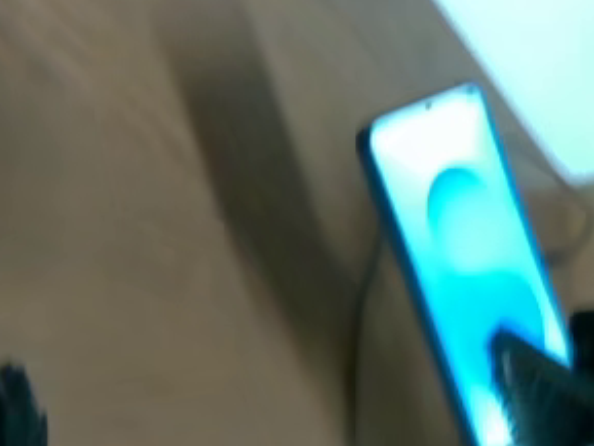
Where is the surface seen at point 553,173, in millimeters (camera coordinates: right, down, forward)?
(396, -76, 995)

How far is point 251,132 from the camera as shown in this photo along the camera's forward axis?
0.422 m

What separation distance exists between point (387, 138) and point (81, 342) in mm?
164

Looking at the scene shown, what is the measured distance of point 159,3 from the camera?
0.373 meters

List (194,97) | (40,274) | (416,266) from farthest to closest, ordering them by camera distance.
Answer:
(194,97)
(40,274)
(416,266)

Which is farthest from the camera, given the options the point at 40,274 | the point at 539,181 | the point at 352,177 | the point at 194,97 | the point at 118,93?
the point at 539,181

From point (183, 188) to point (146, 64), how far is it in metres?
0.068

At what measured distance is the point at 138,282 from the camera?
0.335 m

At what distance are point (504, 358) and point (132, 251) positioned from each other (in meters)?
0.182

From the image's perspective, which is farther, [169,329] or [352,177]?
[352,177]

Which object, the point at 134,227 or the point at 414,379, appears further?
the point at 414,379

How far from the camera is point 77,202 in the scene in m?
0.314

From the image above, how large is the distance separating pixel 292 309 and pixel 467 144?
198mm

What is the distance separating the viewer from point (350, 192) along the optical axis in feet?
1.660

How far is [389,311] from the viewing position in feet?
1.729

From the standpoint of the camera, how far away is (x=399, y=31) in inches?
24.43

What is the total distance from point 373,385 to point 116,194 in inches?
9.99

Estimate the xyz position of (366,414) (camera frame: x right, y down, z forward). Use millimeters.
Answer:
(51, 136, 480)

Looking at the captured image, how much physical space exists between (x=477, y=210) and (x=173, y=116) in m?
0.182

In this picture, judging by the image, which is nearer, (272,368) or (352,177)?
(272,368)

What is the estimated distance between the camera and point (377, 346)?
0.505 m

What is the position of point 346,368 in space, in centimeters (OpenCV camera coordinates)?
(3.5, 10.1, 46.7)

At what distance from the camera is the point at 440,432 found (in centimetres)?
56.8
